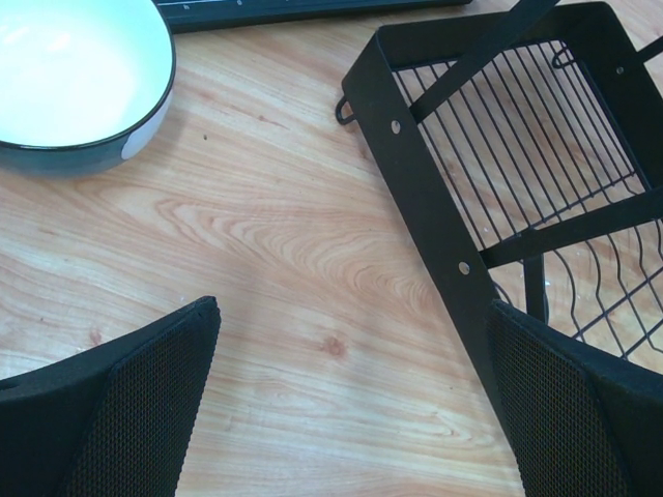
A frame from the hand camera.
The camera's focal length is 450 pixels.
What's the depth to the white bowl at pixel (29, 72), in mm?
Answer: That's 230 mm.
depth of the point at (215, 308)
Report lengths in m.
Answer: Roughly 0.148 m from the viewpoint.
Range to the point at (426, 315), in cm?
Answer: Depth: 31.0 cm.
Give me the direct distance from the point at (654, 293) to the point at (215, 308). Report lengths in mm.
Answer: Best guess: 427 mm.
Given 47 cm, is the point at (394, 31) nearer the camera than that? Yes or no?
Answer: yes
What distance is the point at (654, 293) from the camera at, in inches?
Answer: Maybe 15.9 in.
